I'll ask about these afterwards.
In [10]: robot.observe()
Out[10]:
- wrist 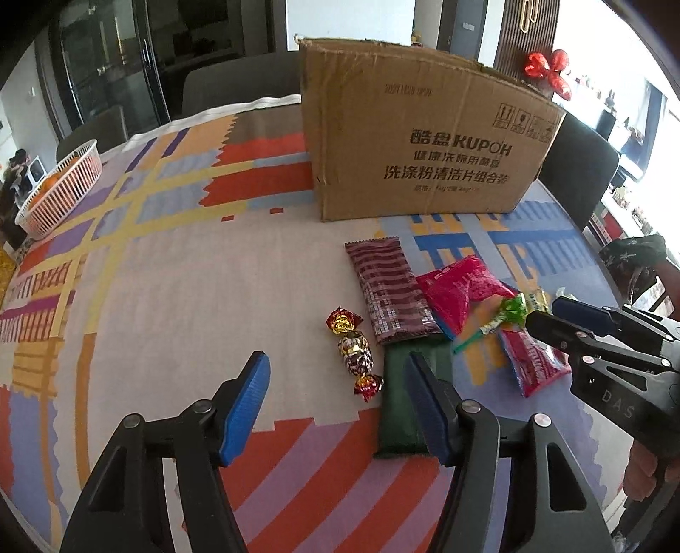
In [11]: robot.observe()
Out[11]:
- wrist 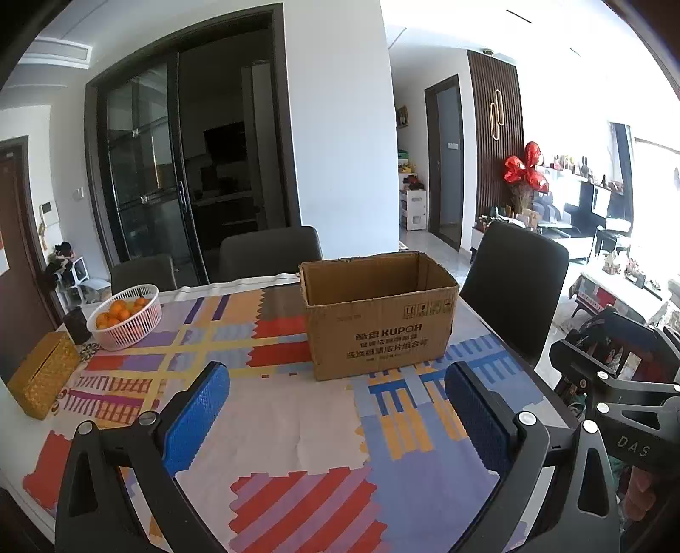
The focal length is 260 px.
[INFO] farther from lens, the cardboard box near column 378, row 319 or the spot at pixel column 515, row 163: spot at pixel column 515, row 163
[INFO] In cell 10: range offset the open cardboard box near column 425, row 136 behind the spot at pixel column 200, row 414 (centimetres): 9.5
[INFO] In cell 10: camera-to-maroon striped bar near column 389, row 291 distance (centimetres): 18.4
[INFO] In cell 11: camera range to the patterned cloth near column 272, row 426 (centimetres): 34.2
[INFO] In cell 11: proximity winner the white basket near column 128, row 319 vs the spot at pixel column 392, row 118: white basket near column 128, row 319
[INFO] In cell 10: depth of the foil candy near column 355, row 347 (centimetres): 15.3
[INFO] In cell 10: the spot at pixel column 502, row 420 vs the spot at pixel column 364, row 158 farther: spot at pixel column 364, row 158
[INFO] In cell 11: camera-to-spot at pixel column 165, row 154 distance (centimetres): 128.6
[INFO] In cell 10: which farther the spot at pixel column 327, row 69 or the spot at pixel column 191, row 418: spot at pixel column 327, row 69
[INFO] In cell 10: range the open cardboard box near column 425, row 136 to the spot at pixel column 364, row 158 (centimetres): 5.1
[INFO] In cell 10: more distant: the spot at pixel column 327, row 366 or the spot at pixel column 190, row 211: spot at pixel column 190, row 211
